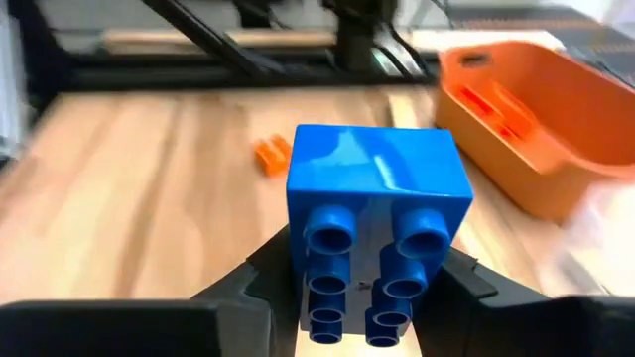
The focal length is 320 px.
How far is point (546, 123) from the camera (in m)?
0.383
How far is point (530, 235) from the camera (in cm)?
28.1
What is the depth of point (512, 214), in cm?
29.7
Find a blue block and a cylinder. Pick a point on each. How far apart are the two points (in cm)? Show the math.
Blue block: at (380, 191), depth: about 5.9 cm
Cylinder: at (331, 224), depth: about 5.8 cm
Gap in the image plane: about 1.1 cm
Depth gap = 5.9 - 5.8 = 0.1 cm
Distance = sqrt(gap in the image plane^2 + depth gap^2) = sqrt(1.1^2 + 0.1^2) = 1.1 cm
